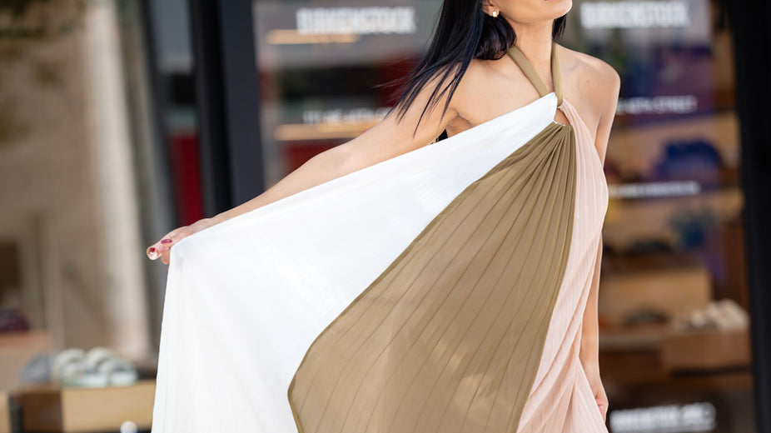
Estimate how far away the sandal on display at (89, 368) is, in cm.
631.2
